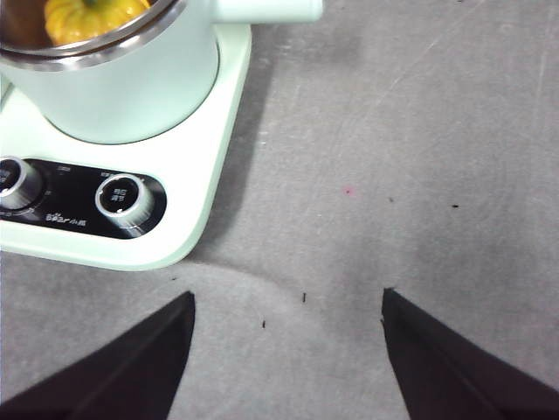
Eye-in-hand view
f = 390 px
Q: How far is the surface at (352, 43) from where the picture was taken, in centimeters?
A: approximately 41.1 centimeters
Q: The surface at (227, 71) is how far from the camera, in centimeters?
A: approximately 32.9 centimeters
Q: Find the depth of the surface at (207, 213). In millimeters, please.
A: approximately 294 millimeters
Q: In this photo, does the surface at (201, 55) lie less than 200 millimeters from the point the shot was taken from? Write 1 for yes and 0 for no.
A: 0
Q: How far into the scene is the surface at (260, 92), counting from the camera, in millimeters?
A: approximately 390 millimeters
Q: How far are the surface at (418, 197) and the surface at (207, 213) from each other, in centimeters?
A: approximately 18.0 centimeters
